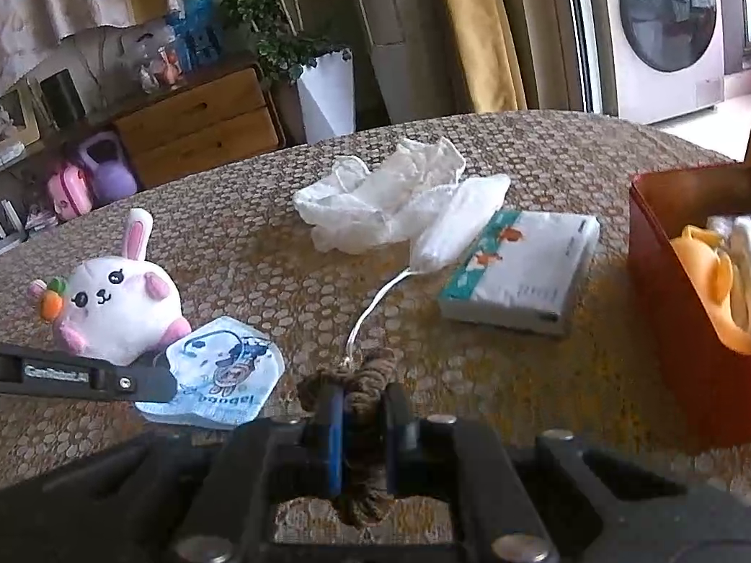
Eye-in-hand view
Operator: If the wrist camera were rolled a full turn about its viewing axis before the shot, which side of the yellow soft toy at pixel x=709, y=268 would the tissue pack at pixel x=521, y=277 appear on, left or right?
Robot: left
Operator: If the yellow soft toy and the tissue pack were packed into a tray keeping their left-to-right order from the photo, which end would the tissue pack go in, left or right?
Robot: left
